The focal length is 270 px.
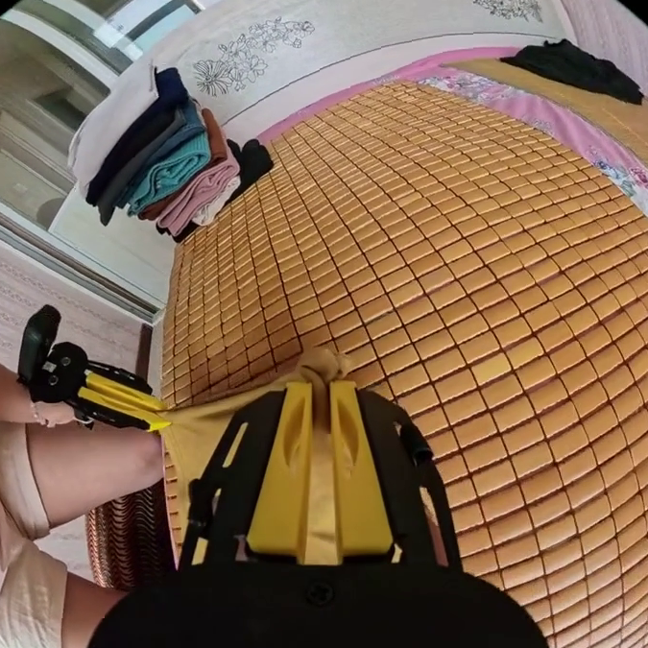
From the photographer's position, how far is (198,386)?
0.367 metres

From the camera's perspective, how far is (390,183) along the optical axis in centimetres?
39.0

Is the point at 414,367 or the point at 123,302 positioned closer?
the point at 414,367

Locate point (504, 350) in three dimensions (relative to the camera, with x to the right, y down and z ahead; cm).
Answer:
(17.0, 1.8, 22.1)

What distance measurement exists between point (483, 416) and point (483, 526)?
0.097 metres

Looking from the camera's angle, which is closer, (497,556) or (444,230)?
(497,556)

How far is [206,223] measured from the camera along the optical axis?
60.6cm

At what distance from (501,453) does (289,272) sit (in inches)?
13.31

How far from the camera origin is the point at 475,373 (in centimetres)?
22.3

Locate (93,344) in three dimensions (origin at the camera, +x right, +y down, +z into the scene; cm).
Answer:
(-130.5, 4.2, 120.3)

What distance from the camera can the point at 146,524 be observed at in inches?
14.55

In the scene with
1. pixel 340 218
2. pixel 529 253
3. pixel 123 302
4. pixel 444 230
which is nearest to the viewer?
pixel 529 253

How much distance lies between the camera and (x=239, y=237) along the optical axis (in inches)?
19.63

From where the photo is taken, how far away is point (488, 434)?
7.60 inches

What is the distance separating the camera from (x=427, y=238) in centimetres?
31.6

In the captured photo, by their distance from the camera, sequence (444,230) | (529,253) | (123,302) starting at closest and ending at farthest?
(529,253), (444,230), (123,302)

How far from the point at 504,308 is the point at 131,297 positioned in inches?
73.71

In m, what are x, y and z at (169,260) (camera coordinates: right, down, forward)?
(-0.858, -0.389, 1.377)

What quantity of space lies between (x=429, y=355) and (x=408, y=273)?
103 mm

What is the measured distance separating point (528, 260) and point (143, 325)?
6.517ft

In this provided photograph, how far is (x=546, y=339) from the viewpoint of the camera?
0.675 feet

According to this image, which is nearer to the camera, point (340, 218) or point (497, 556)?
point (497, 556)

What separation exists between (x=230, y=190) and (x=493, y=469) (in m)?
0.697
